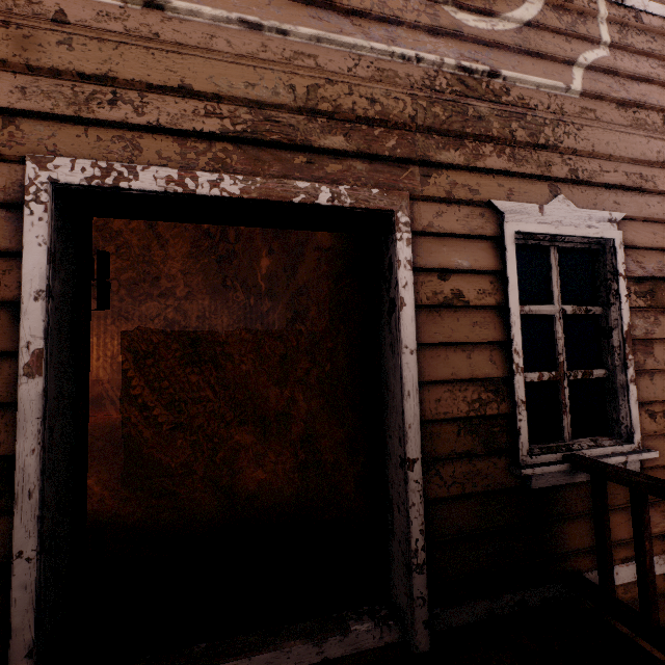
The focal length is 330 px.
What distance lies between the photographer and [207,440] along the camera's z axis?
12.5 ft

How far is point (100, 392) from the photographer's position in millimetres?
11820

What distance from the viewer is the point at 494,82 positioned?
84.5 inches

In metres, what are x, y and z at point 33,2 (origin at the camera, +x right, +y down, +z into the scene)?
(-1.38, -1.52, 1.54)

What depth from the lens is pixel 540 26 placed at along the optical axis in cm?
227

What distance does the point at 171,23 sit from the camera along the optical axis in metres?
1.68

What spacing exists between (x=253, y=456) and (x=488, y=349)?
3022 millimetres

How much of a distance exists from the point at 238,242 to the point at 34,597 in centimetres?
668

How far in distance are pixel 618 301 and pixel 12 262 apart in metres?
3.38

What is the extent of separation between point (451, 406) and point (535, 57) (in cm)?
241

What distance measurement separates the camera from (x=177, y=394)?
149 inches

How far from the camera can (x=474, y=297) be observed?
6.47 feet

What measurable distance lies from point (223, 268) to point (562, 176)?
27.6 ft

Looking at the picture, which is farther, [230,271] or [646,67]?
[230,271]

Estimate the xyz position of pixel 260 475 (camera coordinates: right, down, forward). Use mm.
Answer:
(-849, 1679, 3908)

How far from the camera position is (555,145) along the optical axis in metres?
2.21

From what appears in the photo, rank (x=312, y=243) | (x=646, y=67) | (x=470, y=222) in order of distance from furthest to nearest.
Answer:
1. (x=312, y=243)
2. (x=646, y=67)
3. (x=470, y=222)

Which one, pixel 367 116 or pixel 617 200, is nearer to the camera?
pixel 367 116

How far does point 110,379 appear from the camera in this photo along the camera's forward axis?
39.1 ft

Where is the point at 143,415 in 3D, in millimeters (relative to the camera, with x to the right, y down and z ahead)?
(-2070, 907, 3650)

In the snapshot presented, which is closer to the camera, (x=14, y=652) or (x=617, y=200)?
(x=14, y=652)

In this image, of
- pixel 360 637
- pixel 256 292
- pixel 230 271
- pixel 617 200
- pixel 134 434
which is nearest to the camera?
pixel 360 637

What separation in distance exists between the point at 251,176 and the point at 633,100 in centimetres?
286
